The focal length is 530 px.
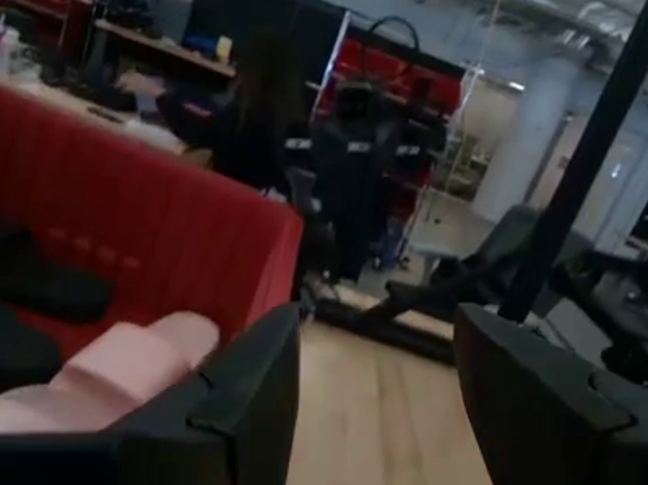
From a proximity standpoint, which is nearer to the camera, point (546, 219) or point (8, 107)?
point (8, 107)

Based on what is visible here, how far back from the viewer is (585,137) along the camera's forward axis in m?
0.778

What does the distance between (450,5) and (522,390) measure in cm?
540.6

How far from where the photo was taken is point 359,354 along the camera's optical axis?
81.4cm

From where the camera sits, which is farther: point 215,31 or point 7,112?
point 215,31

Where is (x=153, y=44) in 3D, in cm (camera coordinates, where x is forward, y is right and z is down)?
(407.7, -132.4, -153.9)

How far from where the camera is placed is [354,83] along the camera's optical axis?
70.5 cm

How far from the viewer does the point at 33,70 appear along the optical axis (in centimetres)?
213.3

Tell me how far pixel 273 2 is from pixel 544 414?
480.7 centimetres

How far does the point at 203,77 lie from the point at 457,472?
160.20 inches

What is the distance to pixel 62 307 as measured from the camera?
1.937ft

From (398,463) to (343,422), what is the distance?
8.0 centimetres

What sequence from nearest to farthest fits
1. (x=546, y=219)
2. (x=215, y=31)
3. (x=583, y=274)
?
(x=546, y=219) < (x=583, y=274) < (x=215, y=31)

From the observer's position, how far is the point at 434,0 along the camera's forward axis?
485.9 cm

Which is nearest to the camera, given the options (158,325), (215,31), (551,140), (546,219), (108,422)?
(108,422)

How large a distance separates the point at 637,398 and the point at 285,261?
0.427 meters

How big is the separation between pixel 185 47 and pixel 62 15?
0.927 metres

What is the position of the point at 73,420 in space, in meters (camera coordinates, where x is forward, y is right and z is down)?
(0.447, -0.212, 0.152)

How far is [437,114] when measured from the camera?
422.7cm

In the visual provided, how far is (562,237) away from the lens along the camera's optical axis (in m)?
0.808

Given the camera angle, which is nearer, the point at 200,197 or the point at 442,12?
the point at 200,197

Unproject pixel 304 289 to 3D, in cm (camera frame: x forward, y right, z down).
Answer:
(85.8, -3.1, 7.6)

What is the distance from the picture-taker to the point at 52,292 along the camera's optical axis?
1.944 ft
